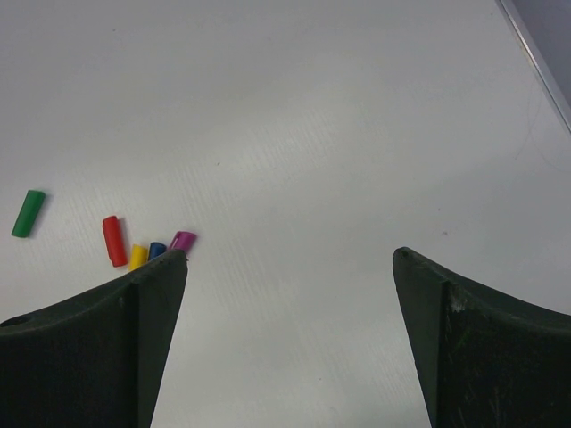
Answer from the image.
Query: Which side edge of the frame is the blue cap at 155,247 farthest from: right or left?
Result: Right.
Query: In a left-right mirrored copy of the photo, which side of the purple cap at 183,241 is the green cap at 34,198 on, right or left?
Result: Right.
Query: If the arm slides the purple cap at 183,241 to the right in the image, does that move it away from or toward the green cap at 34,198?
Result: Away from.
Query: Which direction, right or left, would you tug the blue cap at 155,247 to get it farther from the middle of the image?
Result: Left.
